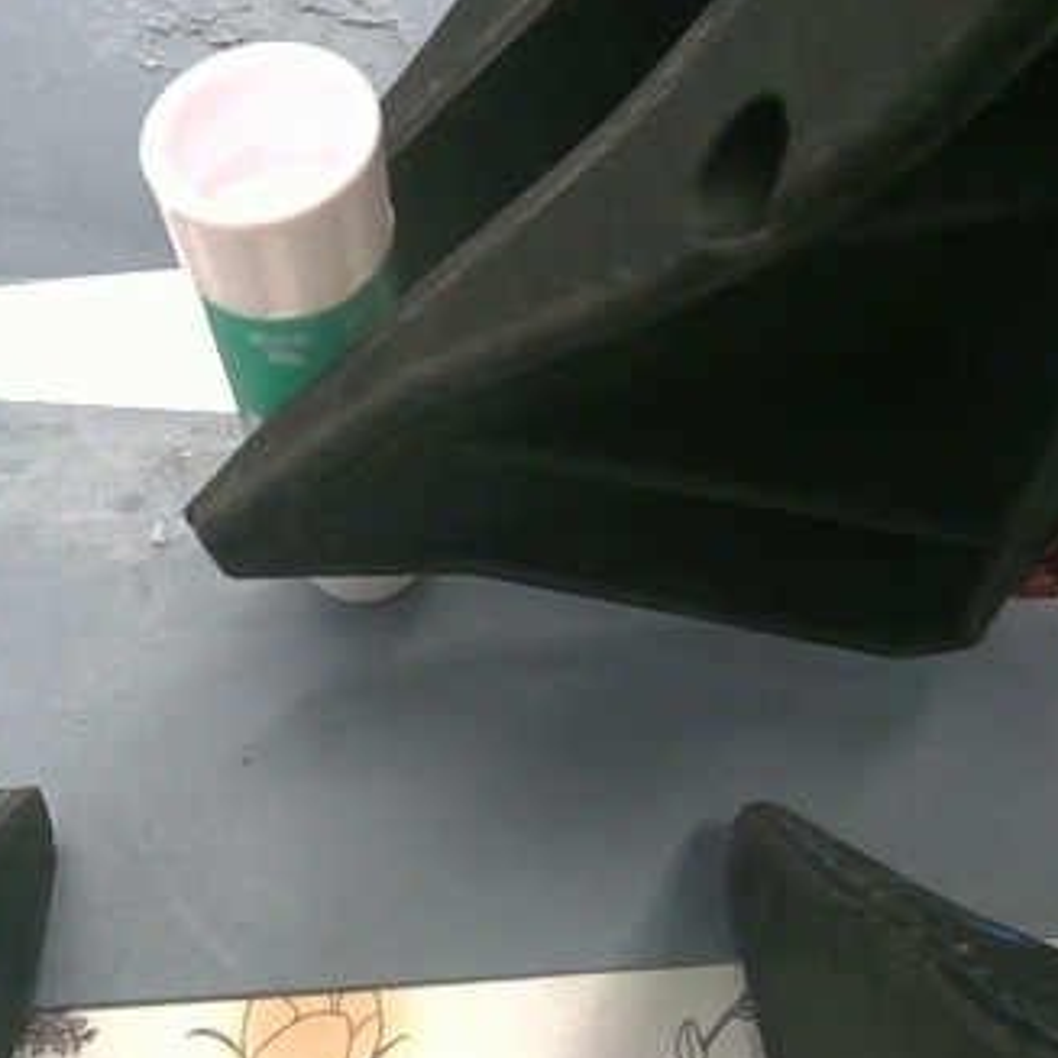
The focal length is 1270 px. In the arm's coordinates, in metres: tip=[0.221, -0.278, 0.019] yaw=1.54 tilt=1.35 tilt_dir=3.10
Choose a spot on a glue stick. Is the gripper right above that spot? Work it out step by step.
Glue stick: pixel (263, 143)
Spot straight below the gripper: (385, 842)
Gap right in the picture ≈ -0.012 m
Gap up in the picture ≈ 0.035 m
Picture right, in the arm's axes = (cos(yaw), sin(yaw)) = (cos(1.54), sin(1.54)) = (0.031, 1.000)
Picture up, in the arm's axes = (-sin(yaw), cos(yaw)) = (-1.000, 0.031)
Move = gap right × picture right + gap up × picture up = -0.012 × (0.031, 1.000) + 0.035 × (-1.000, 0.031) = (-0.035, -0.011) m
Goal = tip + move = (0.221, -0.278) + (-0.035, -0.011) = (0.186, -0.289) m
Distance to move = √((-0.035)² + (-0.011)²) = 0.037 m
Lined up (within 0.02 m)? 0.037 ≥ 0.02, so no
